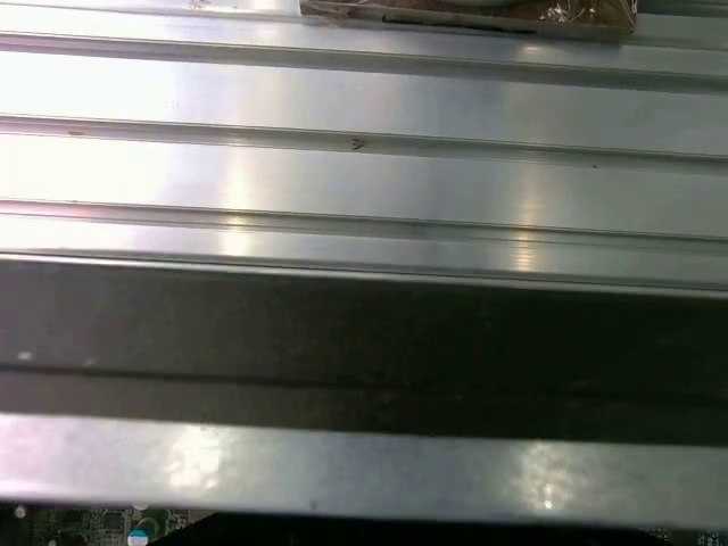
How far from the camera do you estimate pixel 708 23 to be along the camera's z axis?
22.0 cm

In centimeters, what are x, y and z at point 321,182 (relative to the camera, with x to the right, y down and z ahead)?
(-1.9, -4.5, 21.3)

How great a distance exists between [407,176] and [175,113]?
4.48 inches

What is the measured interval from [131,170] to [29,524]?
15.4 cm

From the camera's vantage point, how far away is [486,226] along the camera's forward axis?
8.28 inches

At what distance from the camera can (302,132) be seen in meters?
0.213

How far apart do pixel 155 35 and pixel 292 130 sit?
0.265 ft

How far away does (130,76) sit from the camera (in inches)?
8.36

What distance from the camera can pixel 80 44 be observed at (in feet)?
0.700

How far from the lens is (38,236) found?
20.8 cm

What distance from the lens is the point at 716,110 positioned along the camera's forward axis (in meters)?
0.213

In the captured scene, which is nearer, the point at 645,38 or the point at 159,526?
the point at 159,526

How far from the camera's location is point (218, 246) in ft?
0.689

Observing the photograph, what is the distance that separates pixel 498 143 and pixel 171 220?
0.520ft

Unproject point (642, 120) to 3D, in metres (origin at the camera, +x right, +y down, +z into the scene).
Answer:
(0.135, -0.076, 0.214)

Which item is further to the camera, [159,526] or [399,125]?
[399,125]

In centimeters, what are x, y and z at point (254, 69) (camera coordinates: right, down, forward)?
(-5.1, -9.9, 21.4)

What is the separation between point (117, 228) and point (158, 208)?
0.070ft

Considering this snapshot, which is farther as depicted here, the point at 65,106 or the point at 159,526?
the point at 65,106

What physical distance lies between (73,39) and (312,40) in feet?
0.374

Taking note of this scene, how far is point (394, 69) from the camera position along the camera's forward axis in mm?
217
